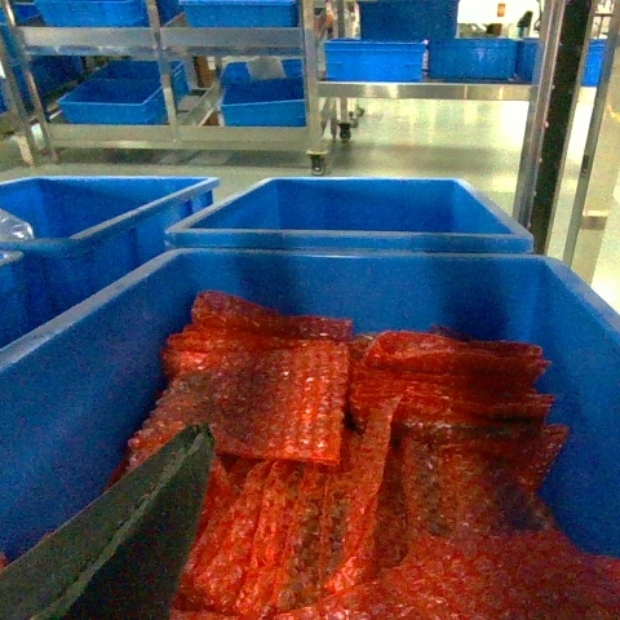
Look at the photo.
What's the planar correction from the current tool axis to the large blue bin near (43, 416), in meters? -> The in-plane displacement from the gripper axis to the large blue bin near (43, 416) amounts to 0.188 m left and 0.116 m down.
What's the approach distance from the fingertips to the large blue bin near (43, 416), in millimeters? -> Around 138 mm forward.
